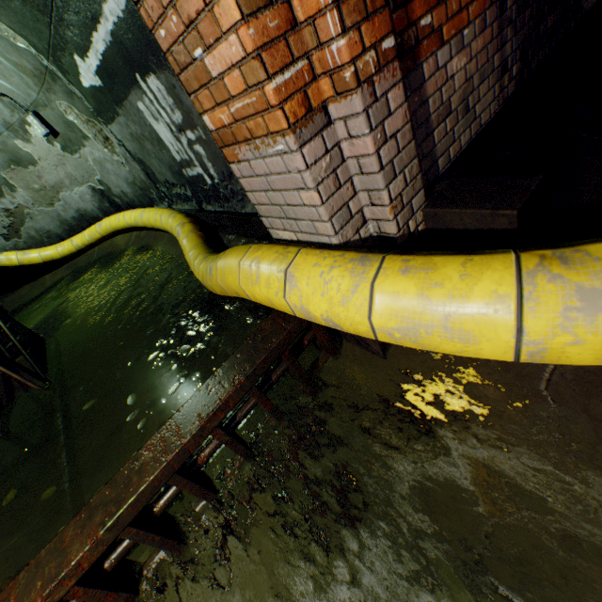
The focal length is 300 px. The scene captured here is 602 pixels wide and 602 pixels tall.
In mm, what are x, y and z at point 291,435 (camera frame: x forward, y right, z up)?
(2180, -72, -971)

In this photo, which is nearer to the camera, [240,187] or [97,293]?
[240,187]

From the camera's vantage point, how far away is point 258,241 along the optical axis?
143 inches

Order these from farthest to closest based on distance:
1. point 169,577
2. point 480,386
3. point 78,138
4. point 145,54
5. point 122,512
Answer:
1. point 78,138
2. point 145,54
3. point 169,577
4. point 480,386
5. point 122,512

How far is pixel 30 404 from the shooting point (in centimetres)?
393

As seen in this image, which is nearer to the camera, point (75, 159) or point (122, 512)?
point (122, 512)

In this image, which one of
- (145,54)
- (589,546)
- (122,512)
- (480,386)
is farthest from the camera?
(145,54)

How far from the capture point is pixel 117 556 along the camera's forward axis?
1.59m

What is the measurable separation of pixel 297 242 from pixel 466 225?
38.6 inches

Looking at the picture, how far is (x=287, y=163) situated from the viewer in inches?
56.8

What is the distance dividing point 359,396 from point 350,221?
113 cm

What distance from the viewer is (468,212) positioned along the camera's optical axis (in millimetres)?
1618

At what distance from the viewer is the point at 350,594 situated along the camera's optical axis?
1.45 metres

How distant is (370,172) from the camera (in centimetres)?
152

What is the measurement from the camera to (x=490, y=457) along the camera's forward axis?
146 cm

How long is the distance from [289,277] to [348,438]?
1.07 metres

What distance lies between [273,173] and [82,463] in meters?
3.29

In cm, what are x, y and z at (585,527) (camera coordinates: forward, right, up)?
(118, 112, -89)

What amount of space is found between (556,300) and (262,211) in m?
1.57

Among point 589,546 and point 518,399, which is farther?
point 518,399

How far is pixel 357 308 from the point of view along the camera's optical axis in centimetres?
130

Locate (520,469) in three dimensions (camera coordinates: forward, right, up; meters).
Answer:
(1.38, 1.01, -0.77)

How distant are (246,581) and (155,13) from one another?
2.86m
